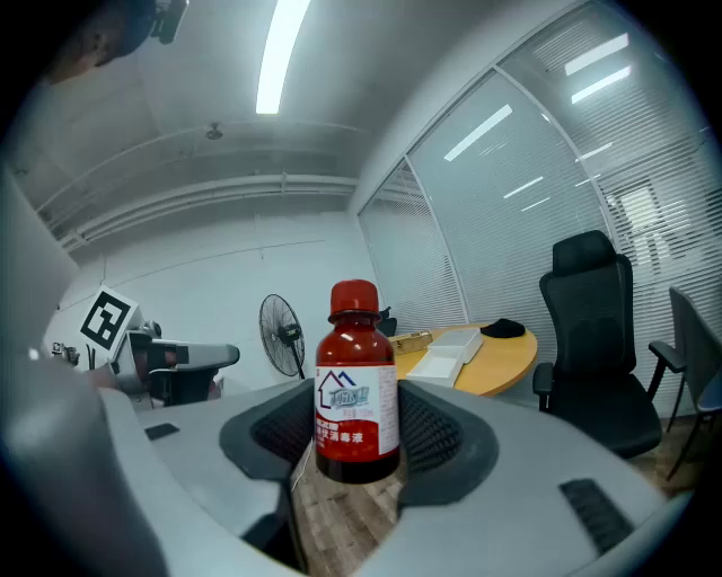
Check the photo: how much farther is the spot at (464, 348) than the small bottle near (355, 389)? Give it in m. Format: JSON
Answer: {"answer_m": 0.55}
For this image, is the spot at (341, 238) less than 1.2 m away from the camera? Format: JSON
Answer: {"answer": false}
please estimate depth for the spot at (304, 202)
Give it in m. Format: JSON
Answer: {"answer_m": 2.17}
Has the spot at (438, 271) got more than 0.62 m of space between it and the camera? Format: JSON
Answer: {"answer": true}
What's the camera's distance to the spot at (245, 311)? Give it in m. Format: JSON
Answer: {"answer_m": 1.62}
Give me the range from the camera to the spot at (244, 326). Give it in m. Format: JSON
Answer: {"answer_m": 1.58}
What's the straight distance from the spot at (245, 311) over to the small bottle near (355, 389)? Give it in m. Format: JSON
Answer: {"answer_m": 1.98}
